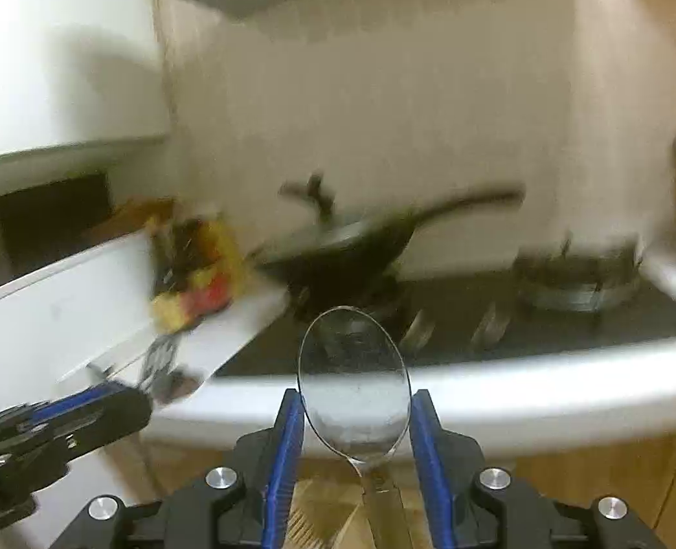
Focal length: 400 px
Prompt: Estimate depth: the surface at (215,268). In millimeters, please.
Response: 974 millimeters from the camera.

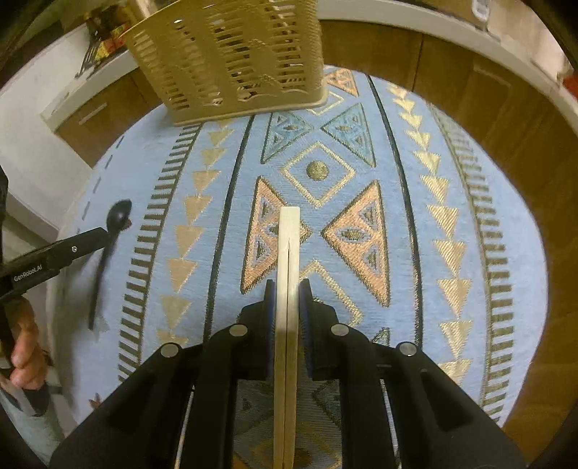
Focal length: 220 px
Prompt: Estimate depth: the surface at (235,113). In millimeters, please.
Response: 205 millimeters from the camera.

